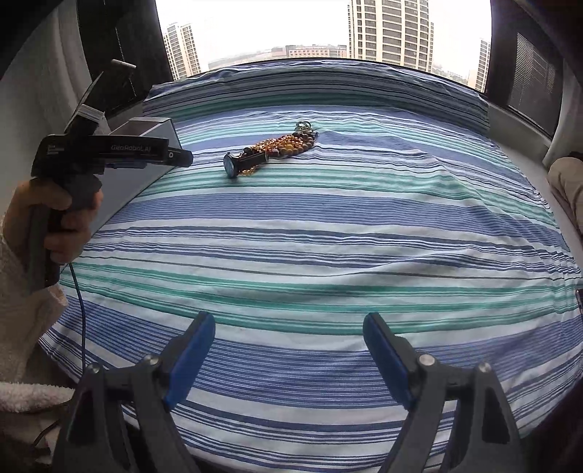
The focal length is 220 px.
Q1. Which has more distance from the camera: the spot at (234, 119) or the spot at (438, 354)?
A1. The spot at (234, 119)

Q2. i need the depth for the spot at (290, 163)
A2. 34.7 cm

Q3. From this vantage point, how far off is the spot at (227, 110)?
A3. 57.5 cm

Q4. How far from the spot at (438, 354) is the spot at (200, 187)?
A4. 38.8 cm

